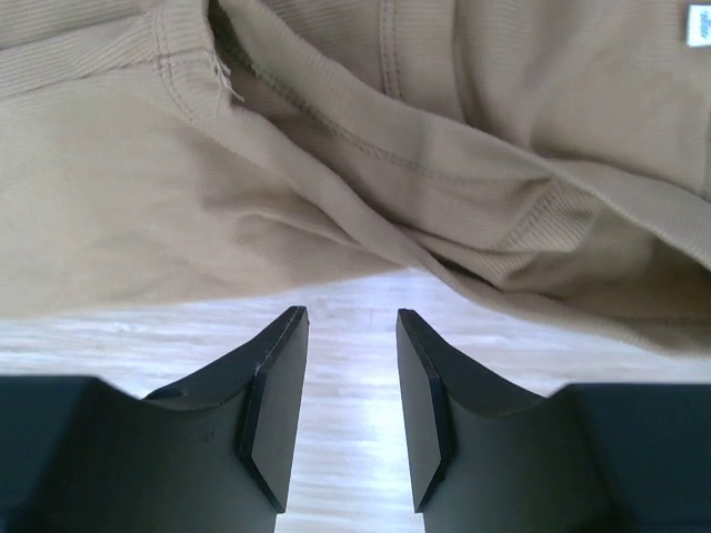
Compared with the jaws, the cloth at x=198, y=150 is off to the left.
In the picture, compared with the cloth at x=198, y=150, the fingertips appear lower.
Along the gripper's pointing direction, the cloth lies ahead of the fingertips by 5.4 cm.
